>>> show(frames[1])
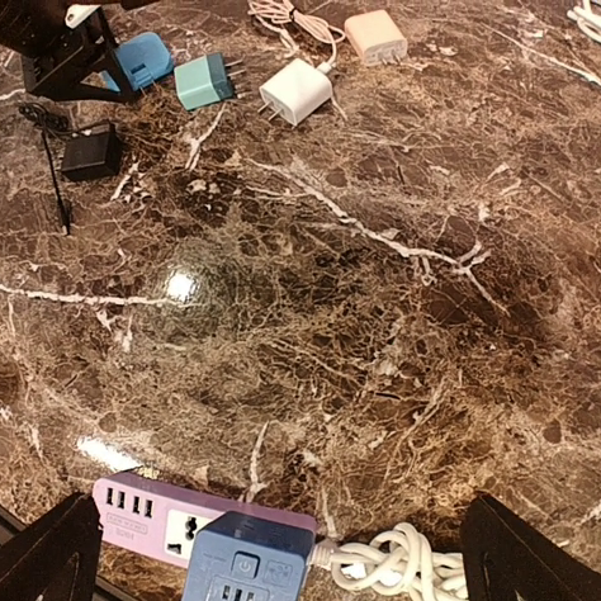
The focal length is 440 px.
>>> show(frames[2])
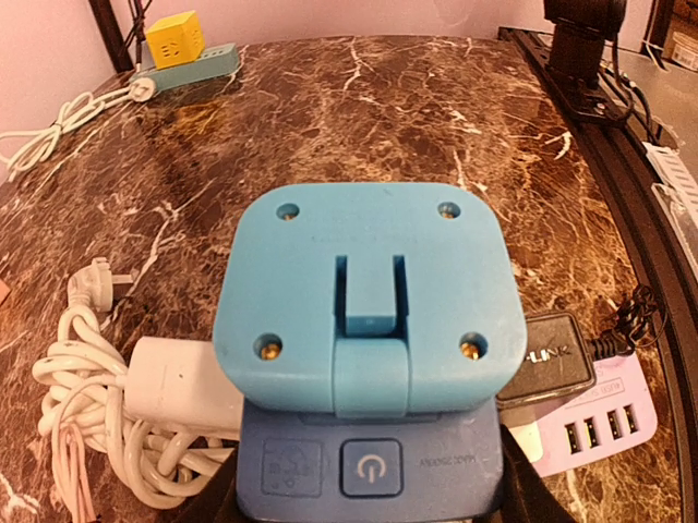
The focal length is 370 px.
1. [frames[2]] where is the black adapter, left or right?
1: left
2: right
2
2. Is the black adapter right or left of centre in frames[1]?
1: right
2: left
2
